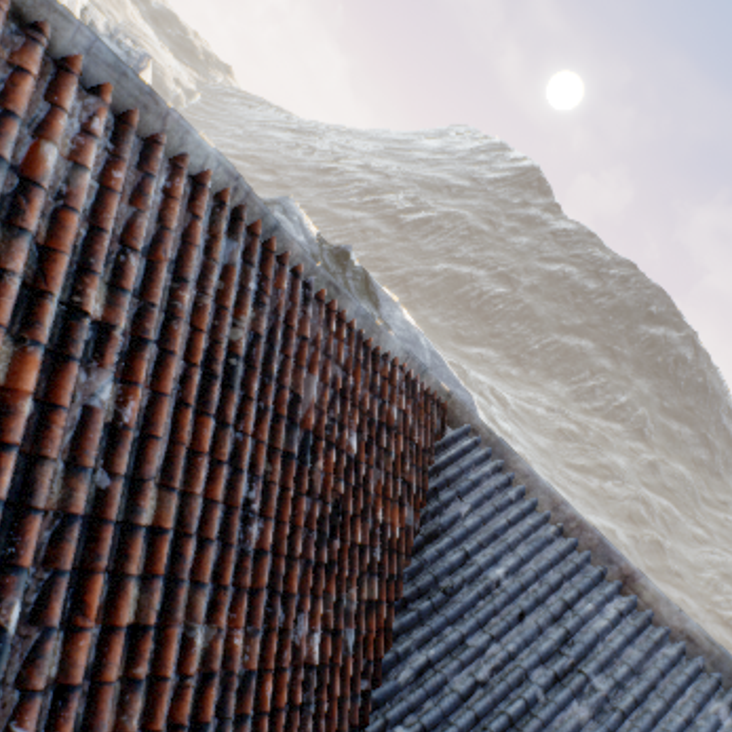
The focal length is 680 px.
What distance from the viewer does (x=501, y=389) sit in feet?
250

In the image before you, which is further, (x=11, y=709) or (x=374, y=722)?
(x=374, y=722)

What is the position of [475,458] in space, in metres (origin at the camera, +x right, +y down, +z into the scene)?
(1.22, 1.01, 7.27)

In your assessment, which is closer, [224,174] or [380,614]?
[224,174]

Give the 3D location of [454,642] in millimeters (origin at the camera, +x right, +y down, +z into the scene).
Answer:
(794, 2383, 5835)

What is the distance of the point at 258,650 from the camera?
409 centimetres

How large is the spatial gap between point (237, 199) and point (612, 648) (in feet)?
16.1

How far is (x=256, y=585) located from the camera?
13.7ft

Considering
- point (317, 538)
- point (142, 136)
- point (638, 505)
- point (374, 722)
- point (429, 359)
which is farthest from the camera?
point (638, 505)

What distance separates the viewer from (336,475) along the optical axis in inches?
207

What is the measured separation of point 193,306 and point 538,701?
428 cm

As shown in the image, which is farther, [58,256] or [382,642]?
[382,642]

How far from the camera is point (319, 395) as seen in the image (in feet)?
16.8

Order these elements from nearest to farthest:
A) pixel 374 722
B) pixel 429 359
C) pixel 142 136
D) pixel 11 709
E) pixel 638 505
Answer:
pixel 11 709, pixel 142 136, pixel 374 722, pixel 429 359, pixel 638 505

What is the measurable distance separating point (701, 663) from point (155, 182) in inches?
233

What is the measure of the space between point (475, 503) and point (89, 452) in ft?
15.0

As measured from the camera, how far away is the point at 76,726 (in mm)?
2993

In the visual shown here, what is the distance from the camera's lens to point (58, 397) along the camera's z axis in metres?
2.99

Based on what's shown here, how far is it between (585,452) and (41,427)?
236ft

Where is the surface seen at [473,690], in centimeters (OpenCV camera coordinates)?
(91, 267, 556)

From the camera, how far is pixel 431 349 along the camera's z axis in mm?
24645

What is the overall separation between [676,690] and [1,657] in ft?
17.3

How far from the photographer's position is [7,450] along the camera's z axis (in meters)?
2.75
